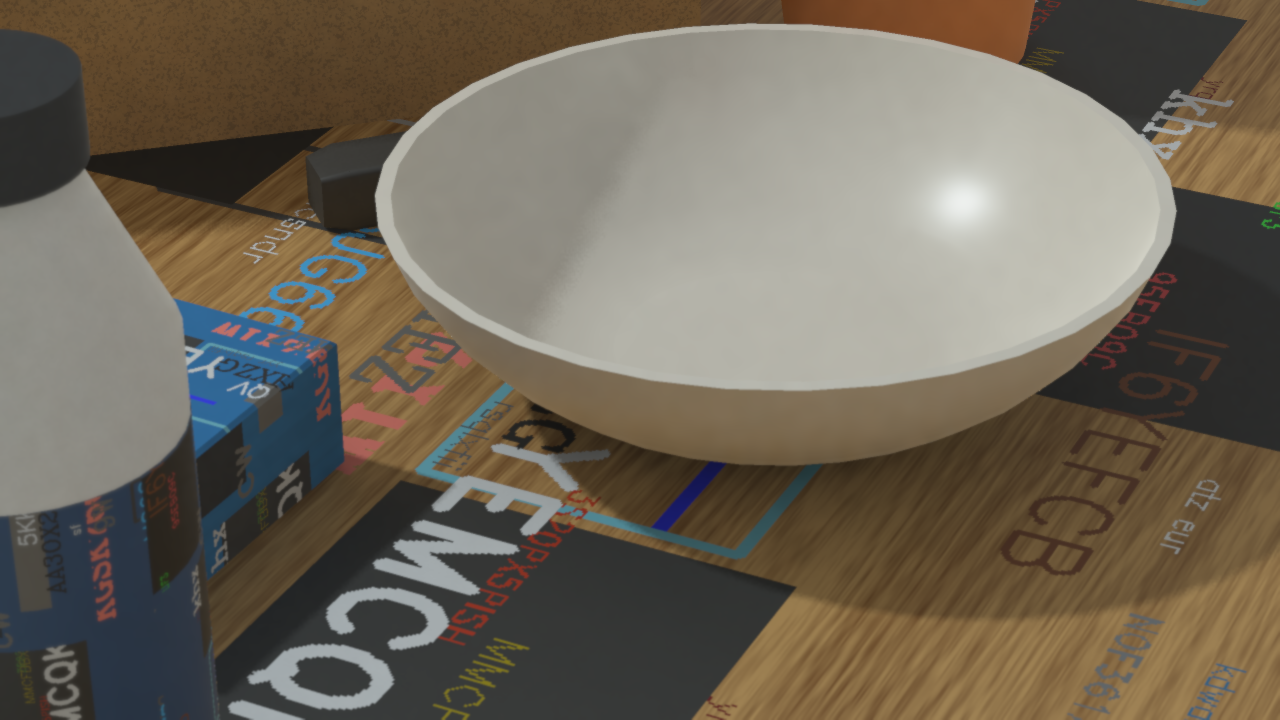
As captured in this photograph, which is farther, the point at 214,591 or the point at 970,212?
the point at 970,212

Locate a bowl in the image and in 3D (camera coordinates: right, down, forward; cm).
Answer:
[774, 236], at (2.8, -2.6, 65.7)

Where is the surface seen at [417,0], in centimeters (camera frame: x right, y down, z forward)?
(-5.0, -8.1, 70.6)

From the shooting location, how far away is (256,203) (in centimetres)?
68.4

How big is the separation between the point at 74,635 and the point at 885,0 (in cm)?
32.9

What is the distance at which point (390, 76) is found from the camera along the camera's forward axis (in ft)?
2.34

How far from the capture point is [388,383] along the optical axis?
2.023 feet

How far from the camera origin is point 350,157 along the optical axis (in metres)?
0.67

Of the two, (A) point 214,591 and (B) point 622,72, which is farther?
(B) point 622,72

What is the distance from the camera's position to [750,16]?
0.77 meters

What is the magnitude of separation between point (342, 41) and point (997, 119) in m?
0.15

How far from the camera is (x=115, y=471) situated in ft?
1.42

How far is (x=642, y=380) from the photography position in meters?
0.54

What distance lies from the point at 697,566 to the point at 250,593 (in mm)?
79

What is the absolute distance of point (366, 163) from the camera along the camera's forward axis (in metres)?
0.67

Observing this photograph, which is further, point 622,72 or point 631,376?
point 622,72

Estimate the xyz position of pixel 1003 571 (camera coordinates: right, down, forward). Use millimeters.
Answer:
(65, 38, 559)

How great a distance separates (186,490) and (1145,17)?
38.2 cm
